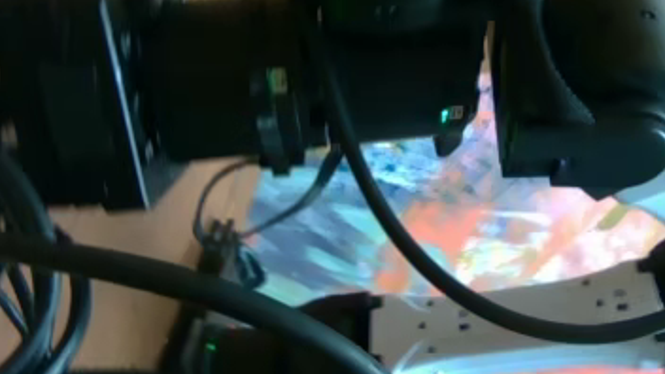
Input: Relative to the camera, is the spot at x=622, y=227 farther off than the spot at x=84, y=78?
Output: yes
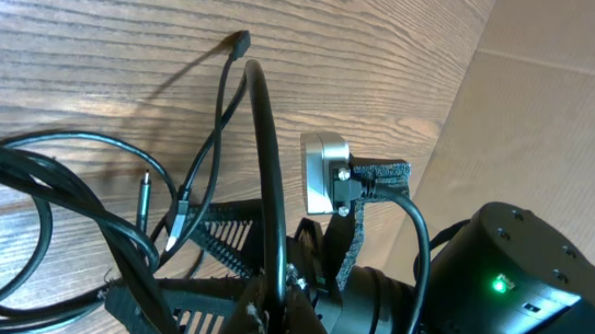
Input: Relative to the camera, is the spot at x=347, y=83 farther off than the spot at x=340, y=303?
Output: yes
